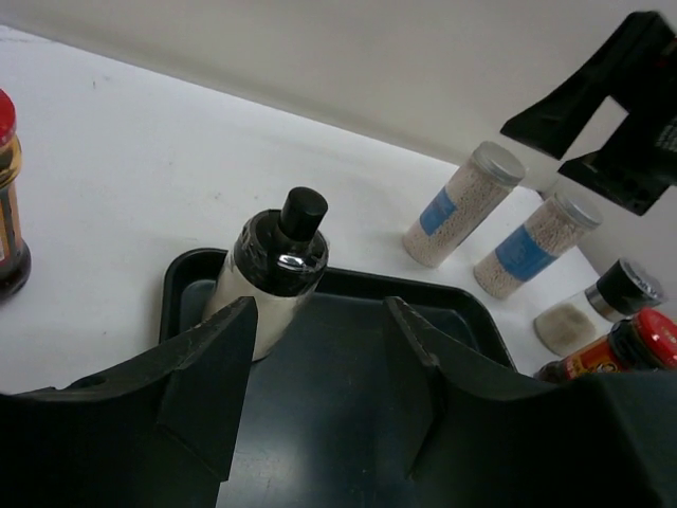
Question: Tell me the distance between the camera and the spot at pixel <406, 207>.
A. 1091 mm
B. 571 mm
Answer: B

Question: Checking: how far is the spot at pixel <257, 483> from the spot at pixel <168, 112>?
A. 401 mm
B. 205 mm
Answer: A

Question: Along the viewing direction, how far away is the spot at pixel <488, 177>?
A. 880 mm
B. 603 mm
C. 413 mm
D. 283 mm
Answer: C

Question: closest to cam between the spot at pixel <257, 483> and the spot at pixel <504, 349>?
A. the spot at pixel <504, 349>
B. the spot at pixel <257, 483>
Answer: B

